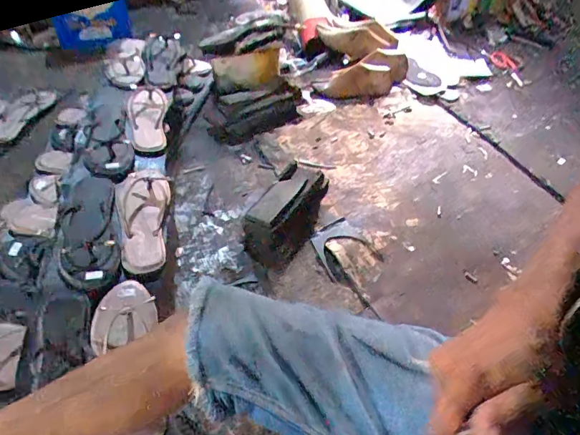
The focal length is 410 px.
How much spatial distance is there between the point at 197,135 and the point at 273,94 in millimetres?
231

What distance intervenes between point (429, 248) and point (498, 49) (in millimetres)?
921

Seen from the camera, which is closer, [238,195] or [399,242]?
[399,242]

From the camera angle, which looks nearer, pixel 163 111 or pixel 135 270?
pixel 135 270

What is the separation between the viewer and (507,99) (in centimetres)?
114.2

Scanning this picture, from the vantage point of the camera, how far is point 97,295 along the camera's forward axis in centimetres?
65.0

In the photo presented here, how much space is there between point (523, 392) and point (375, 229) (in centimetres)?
53.9

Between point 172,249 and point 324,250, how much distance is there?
28.8 cm

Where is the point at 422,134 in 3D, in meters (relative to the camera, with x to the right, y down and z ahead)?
(0.337, -0.210, 1.046)

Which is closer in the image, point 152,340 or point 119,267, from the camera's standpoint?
point 152,340

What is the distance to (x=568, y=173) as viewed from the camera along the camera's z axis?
948mm

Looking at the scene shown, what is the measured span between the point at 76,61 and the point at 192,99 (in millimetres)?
289

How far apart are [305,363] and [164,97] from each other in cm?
77.3

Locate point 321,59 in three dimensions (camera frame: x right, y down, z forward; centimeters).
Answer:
(9.9, -49.3, 128.1)

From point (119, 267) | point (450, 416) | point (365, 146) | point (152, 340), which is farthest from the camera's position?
point (365, 146)

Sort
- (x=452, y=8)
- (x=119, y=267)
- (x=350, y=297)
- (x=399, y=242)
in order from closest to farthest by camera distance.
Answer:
1. (x=119, y=267)
2. (x=350, y=297)
3. (x=399, y=242)
4. (x=452, y=8)

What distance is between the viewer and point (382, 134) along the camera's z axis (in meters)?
1.048

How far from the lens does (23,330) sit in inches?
23.83

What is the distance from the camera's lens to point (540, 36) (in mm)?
1336

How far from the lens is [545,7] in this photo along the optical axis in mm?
1386

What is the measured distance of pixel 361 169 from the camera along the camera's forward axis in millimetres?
945

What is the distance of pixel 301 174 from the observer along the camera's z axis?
0.868 m

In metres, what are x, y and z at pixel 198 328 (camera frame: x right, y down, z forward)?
(-0.105, 0.127, 0.474)
